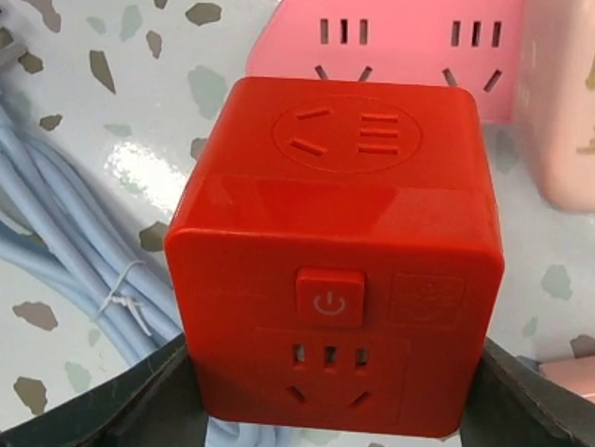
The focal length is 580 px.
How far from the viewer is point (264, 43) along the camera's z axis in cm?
19.4

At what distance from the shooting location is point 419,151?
0.377ft

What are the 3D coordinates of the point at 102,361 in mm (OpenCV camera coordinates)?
(-86, 61, 260)

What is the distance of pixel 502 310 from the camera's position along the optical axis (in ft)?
0.747

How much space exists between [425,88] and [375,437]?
0.539ft

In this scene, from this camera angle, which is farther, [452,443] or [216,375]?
[452,443]

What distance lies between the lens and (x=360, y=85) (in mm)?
136

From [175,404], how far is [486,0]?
5.75 inches

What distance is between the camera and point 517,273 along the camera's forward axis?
22.5 centimetres

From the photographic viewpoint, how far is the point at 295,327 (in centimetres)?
10.9

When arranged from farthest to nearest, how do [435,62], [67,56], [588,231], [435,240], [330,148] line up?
[67,56], [588,231], [435,62], [330,148], [435,240]

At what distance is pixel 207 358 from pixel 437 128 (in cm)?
6.7

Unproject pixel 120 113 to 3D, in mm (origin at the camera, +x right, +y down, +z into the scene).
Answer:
(-71, -44, 244)

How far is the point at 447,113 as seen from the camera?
126 mm

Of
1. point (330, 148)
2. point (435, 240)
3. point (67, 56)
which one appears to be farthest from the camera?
point (67, 56)

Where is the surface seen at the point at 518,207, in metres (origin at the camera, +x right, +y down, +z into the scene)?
(0.086, -0.006, 0.222)

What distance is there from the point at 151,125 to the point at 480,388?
17.7 cm

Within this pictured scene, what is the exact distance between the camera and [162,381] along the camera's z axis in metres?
0.106

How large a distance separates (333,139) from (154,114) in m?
0.142

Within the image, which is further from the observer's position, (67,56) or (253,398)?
(67,56)

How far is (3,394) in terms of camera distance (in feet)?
0.886

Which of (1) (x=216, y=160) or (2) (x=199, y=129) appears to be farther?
(2) (x=199, y=129)

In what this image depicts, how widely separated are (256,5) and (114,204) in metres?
0.099
